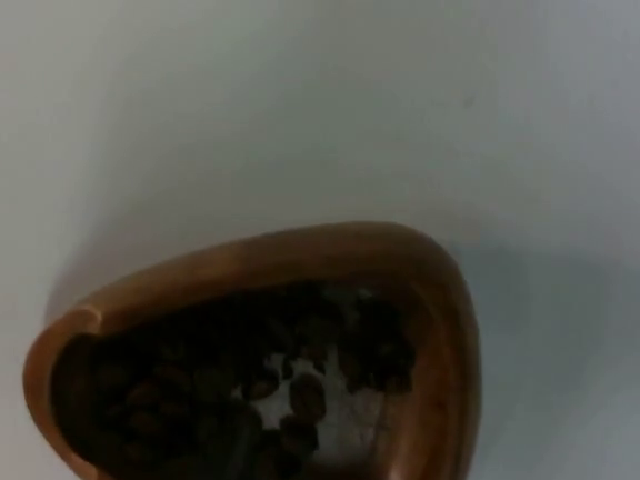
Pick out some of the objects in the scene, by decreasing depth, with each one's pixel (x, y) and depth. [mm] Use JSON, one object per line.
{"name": "dark brown coffee bean", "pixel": [269, 439], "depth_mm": 158}
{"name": "dark brown coffee bean", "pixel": [287, 367], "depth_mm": 158}
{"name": "dark brown coffee bean", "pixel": [298, 437], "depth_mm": 158}
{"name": "dark brown coffee bean", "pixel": [306, 392], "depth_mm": 157}
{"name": "dark brown coffee bean", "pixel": [351, 368], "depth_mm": 157}
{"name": "dark brown coffee bean", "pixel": [315, 353], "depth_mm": 157}
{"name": "dark brown coffee bean", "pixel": [266, 382], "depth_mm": 157}
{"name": "dark brown coffee bean", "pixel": [212, 385], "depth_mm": 152}
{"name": "dark brown coffee bean", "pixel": [170, 409], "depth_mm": 150}
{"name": "dark brown coffee bean", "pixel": [175, 379], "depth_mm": 150}
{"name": "dark brown coffee bean", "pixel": [115, 415], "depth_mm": 149}
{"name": "dark brown coffee bean", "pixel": [111, 378], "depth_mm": 149}
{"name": "dark brown coffee bean", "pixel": [145, 423], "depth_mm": 149}
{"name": "dark brown coffee bean", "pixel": [148, 393], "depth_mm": 149}
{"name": "dark brown coffee bean", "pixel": [170, 353], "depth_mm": 149}
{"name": "dark brown coffee bean", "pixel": [139, 453], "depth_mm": 148}

